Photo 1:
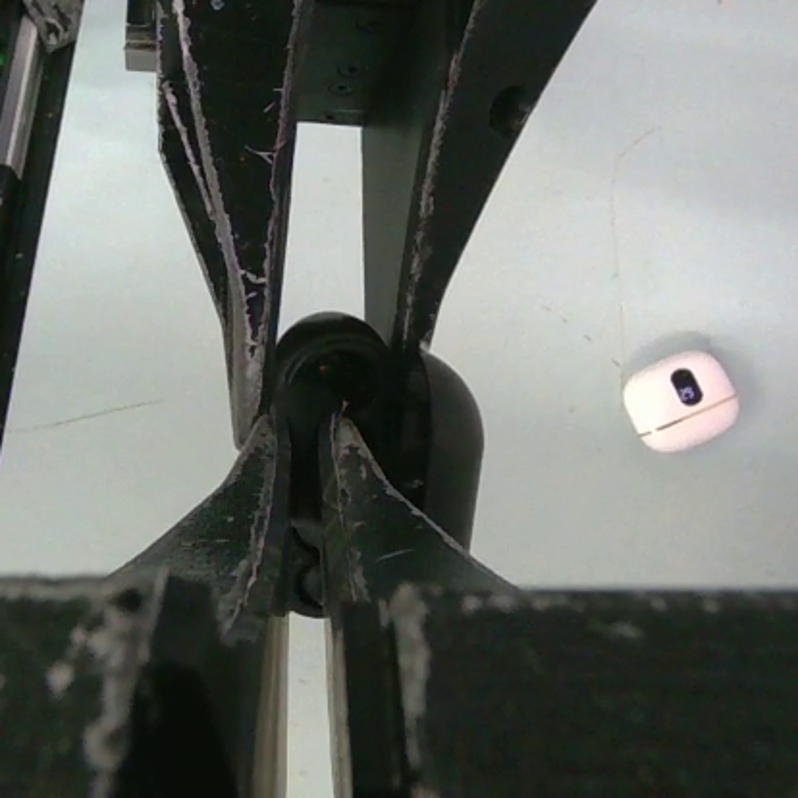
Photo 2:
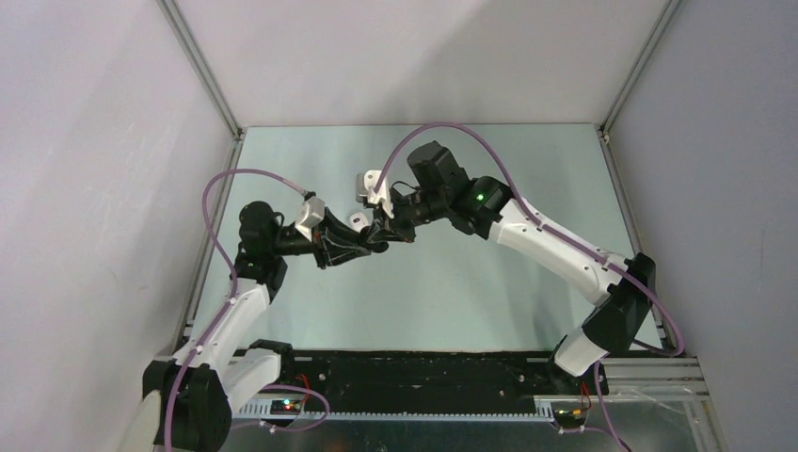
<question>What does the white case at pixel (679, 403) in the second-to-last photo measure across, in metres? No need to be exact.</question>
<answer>0.05</answer>
